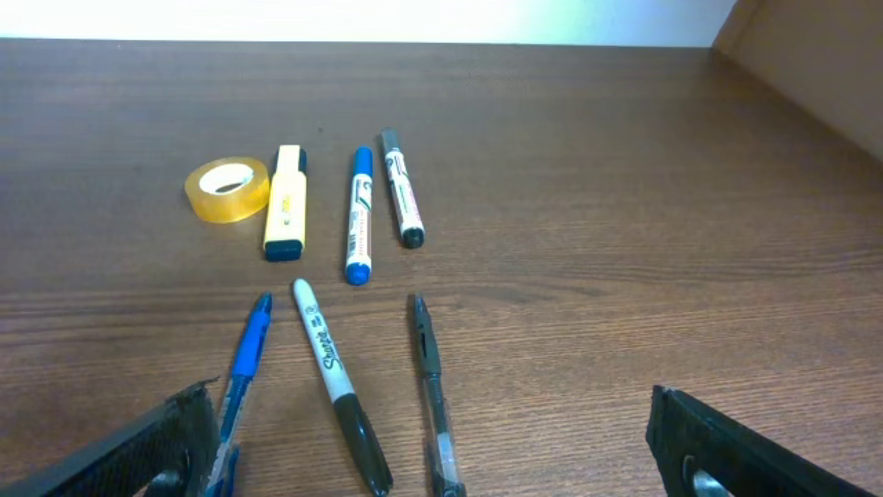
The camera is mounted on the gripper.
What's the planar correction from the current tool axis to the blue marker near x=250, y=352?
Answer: left 0.101 m; down 0.080 m
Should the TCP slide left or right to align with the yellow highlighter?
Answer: left
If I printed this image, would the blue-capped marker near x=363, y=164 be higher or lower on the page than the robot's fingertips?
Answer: higher
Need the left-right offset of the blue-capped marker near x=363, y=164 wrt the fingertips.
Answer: left 0.061 m
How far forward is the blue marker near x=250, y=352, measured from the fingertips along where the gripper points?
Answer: 0.122 m
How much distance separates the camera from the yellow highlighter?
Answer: 0.310 m
